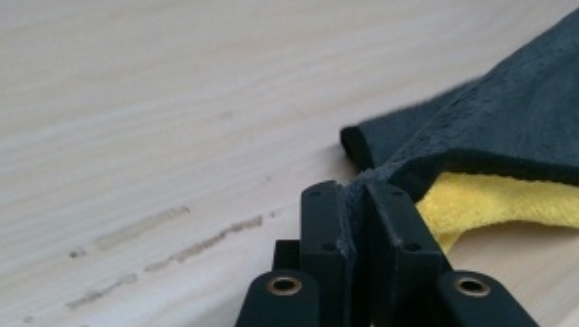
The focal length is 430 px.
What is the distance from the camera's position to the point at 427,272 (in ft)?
0.25

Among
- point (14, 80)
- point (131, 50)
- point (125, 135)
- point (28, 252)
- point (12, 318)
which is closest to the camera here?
point (12, 318)

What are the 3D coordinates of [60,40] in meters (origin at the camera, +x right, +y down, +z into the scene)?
(-0.158, -0.085, 0.312)

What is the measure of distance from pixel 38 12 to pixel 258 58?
0.17 meters

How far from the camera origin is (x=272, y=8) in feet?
1.26

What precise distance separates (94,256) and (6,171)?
0.07 meters

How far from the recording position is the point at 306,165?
25.2cm

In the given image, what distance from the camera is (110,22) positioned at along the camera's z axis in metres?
0.34

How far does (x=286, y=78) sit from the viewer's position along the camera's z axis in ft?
1.03

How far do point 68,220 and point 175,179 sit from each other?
0.05m

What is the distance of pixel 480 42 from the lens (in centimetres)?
39.2

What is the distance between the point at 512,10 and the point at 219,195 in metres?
0.40

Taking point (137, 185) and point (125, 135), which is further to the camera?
point (125, 135)

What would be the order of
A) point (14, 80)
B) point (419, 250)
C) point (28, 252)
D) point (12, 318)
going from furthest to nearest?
point (14, 80) > point (28, 252) > point (12, 318) > point (419, 250)

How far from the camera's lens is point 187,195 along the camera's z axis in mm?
226

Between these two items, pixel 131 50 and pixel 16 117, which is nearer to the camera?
pixel 16 117

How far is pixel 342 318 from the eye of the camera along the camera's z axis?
0.266 feet

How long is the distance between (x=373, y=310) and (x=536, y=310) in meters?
0.16

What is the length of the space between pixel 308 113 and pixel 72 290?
0.17m

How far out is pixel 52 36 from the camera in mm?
314

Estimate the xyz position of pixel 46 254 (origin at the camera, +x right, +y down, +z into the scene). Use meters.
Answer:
(-0.107, 0.041, 0.194)

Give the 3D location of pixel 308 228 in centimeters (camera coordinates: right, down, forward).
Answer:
(0.4, 1.4, 8.9)

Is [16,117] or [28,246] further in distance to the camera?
[16,117]
